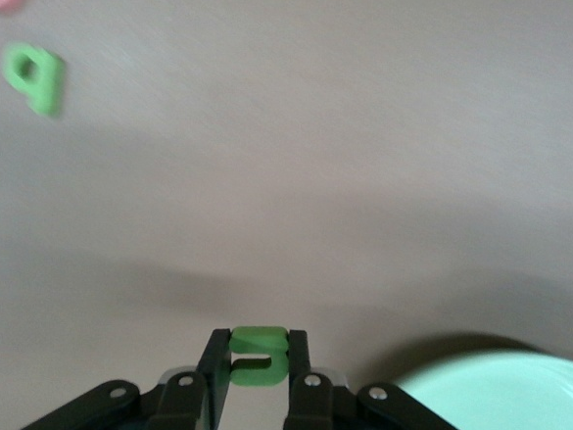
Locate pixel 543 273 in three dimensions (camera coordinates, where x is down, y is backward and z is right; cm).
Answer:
(3.5, -22.2, 15.1)

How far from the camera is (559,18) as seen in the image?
0.20 meters

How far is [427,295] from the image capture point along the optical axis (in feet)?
0.74

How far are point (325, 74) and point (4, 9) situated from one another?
0.17 meters

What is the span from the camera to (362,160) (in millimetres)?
211

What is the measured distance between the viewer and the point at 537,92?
203 millimetres

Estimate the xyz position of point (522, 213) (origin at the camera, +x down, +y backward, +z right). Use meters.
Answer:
(-0.001, -0.215, 0.134)

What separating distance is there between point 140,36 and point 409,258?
0.19 metres

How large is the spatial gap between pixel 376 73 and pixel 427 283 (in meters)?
0.12

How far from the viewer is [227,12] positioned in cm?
19.8

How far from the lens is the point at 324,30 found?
199 millimetres

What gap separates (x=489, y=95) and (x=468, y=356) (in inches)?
5.65

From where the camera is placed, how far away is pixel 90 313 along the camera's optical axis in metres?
0.23

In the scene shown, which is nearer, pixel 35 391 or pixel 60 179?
pixel 60 179

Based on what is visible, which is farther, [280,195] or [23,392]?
[23,392]

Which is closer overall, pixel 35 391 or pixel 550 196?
pixel 550 196

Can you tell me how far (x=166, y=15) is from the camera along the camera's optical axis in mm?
199

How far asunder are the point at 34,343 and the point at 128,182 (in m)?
0.12

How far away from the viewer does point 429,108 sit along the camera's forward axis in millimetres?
206

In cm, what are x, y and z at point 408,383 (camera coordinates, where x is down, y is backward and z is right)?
(9.5, -21.1, 6.9)
